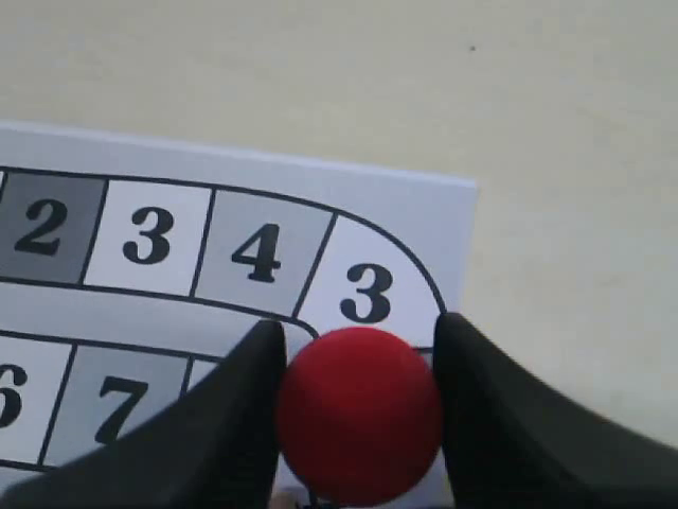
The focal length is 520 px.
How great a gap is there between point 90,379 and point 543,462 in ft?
0.595

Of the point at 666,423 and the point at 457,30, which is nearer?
the point at 666,423

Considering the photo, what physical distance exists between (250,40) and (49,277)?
129mm

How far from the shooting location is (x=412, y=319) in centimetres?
19.2

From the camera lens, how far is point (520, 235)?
0.197m

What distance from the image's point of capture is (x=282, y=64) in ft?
0.744

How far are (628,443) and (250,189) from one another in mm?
168

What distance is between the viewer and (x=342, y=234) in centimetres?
20.2

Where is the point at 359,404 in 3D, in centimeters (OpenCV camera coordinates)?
(0.4, 3.4, 10.3)

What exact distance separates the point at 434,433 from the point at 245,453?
41 millimetres

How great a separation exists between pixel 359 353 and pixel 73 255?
152 millimetres

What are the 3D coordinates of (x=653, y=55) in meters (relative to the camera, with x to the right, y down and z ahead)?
(0.127, -0.072, 0.213)

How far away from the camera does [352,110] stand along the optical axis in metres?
0.217

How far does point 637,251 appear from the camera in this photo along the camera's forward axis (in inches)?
7.55

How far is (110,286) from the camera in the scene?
206mm

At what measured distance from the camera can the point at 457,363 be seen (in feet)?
0.319

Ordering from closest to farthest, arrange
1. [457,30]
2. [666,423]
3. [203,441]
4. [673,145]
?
[203,441]
[666,423]
[673,145]
[457,30]

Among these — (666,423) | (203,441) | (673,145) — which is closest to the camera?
(203,441)

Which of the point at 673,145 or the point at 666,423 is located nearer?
the point at 666,423

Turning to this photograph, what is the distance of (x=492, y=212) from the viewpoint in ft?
0.658

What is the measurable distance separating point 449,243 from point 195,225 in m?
0.100

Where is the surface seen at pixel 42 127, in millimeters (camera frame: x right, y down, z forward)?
(-127, -46, 228)

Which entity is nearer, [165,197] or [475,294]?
[475,294]
